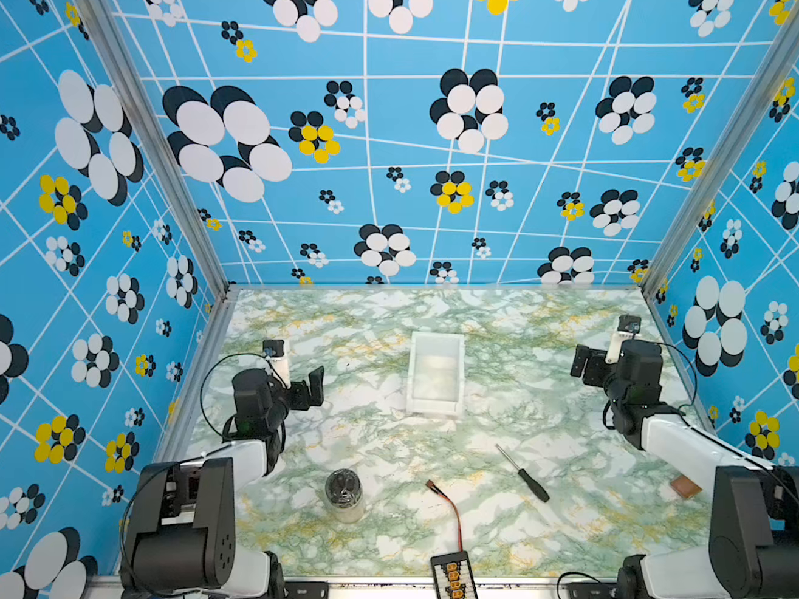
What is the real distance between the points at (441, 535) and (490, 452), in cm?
19.6
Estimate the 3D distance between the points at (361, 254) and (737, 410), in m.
0.926
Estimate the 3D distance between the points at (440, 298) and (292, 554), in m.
0.698
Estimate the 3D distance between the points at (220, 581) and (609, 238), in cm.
108.1
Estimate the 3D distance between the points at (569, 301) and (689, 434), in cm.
65.5
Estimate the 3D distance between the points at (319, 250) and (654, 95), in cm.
81.9
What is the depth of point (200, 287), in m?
1.175
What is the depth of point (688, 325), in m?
1.100
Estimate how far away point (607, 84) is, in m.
0.865
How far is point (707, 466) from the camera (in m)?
0.520
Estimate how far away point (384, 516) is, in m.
0.851
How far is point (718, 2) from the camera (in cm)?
76.1
